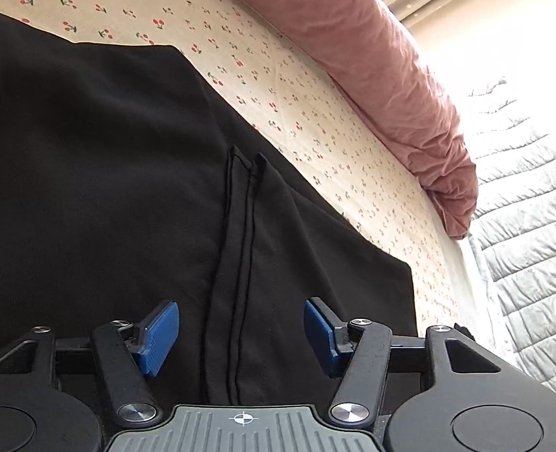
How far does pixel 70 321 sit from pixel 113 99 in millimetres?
111

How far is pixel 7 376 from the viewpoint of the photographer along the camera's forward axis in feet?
0.188

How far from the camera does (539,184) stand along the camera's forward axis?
1190 mm

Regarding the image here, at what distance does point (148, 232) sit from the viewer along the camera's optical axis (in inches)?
5.95

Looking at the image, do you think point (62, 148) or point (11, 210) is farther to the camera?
point (62, 148)

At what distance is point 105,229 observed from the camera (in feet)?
0.436

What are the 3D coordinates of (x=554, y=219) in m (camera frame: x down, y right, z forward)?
(-0.019, 1.066, 1.094)

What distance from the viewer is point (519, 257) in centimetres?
111.2

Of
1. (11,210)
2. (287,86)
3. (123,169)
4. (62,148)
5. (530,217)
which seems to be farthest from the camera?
(530,217)

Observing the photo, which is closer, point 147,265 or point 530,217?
point 147,265

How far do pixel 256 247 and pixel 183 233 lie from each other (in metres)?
0.043

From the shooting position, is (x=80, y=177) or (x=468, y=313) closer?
(x=80, y=177)

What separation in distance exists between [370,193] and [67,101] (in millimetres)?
443

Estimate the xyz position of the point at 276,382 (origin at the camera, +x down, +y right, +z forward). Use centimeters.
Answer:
(8.0, 0.0, 17.4)

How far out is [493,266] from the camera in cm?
115.8

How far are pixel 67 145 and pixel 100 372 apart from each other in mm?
104

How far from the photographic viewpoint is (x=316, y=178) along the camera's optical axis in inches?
14.42

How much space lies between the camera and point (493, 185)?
4.273ft

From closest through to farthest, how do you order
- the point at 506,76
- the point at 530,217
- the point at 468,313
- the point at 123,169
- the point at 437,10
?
the point at 123,169 < the point at 468,313 < the point at 530,217 < the point at 506,76 < the point at 437,10

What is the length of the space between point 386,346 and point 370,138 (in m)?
0.684

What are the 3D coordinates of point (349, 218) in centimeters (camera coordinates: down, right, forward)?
(-0.8, 7.8, 39.0)

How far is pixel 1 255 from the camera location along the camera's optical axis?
0.309 ft

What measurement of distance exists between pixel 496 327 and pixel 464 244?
314mm
